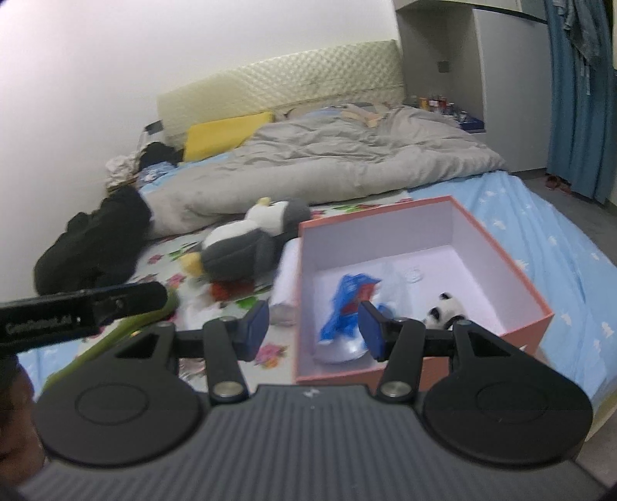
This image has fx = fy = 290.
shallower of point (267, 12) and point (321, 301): Point (321, 301)
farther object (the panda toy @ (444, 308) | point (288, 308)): Point (288, 308)
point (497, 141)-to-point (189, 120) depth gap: 0.271 meters
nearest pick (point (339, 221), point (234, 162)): Point (339, 221)
